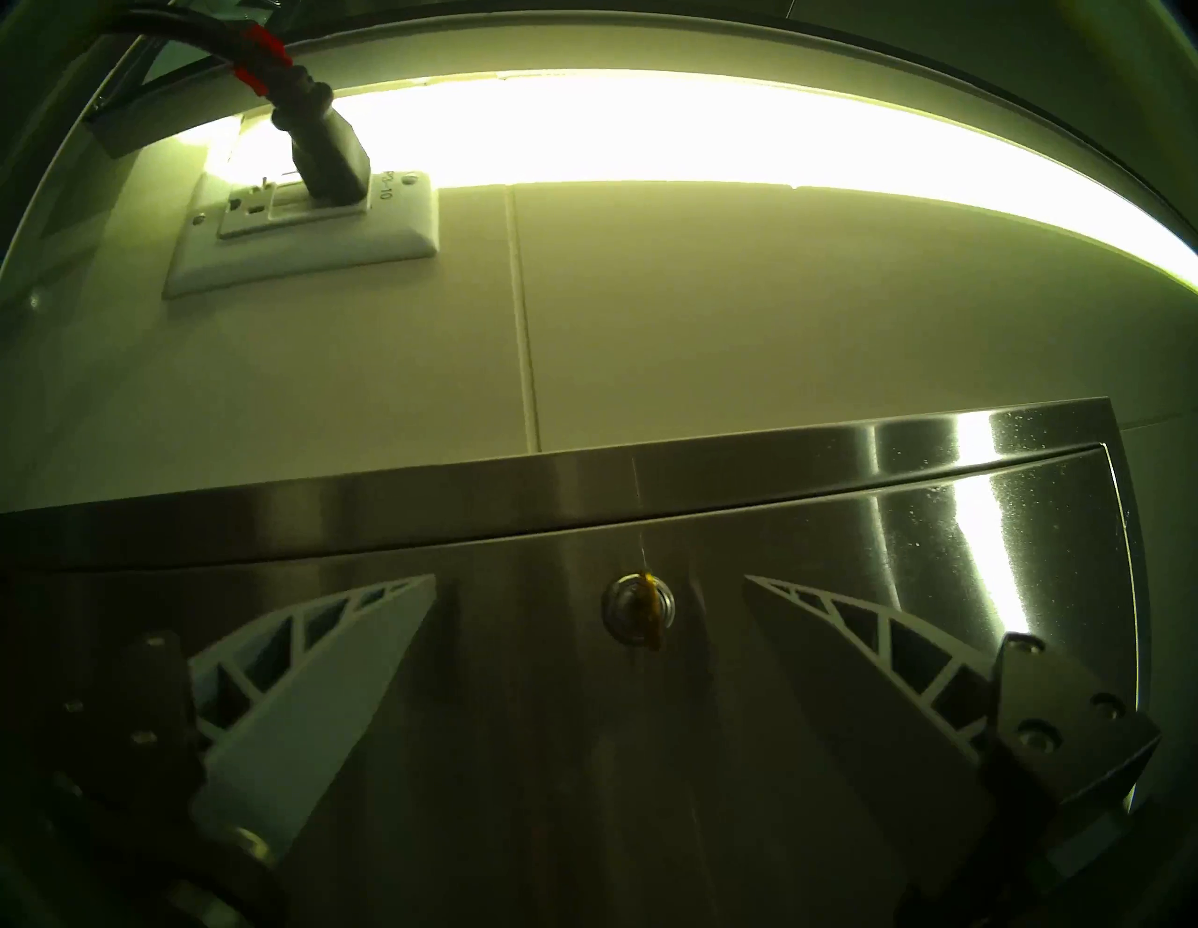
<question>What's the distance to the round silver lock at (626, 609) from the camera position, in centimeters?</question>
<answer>13.9 centimeters</answer>
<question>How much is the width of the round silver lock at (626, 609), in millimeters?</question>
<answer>23 millimeters</answer>
